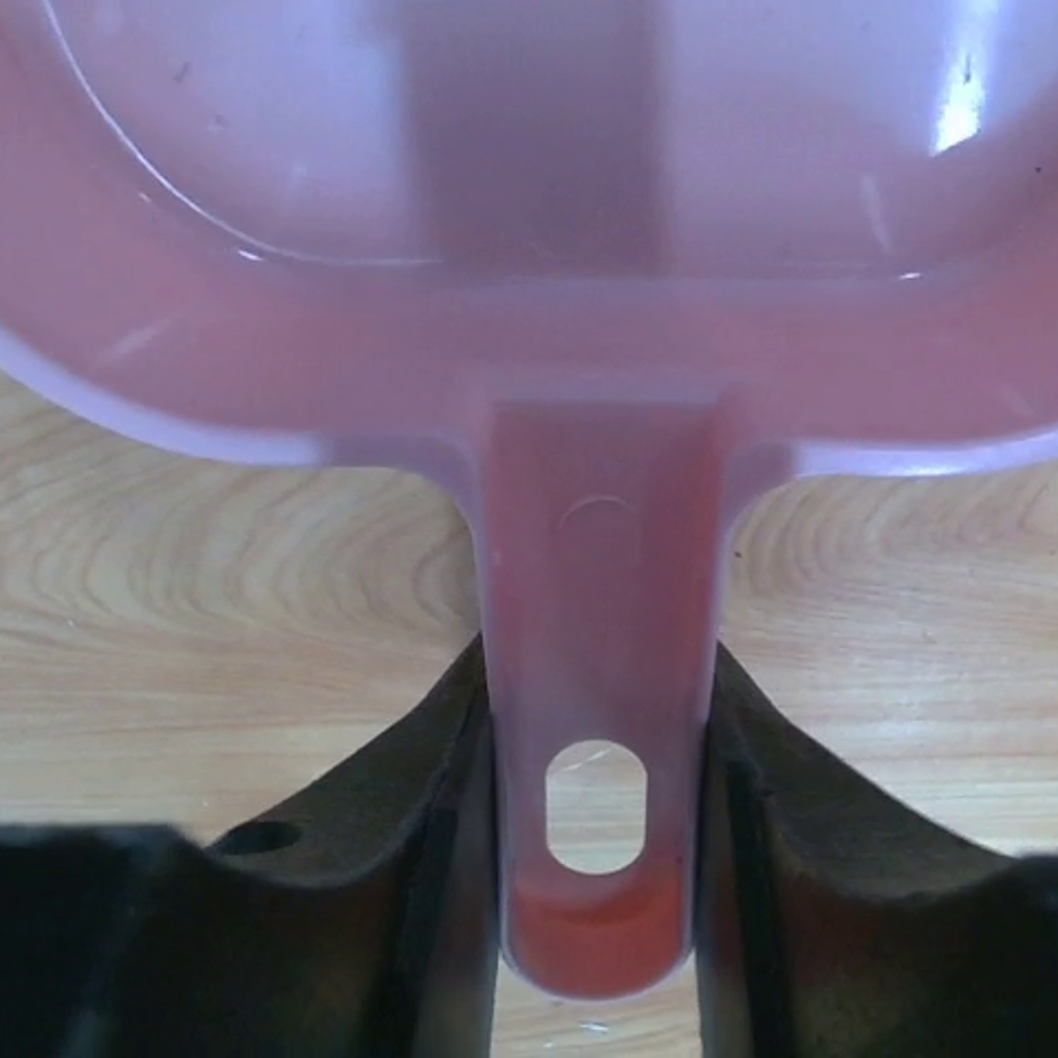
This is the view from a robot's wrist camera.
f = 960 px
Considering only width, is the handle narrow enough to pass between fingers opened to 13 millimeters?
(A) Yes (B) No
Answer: B
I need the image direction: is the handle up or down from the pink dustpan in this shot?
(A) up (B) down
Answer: B
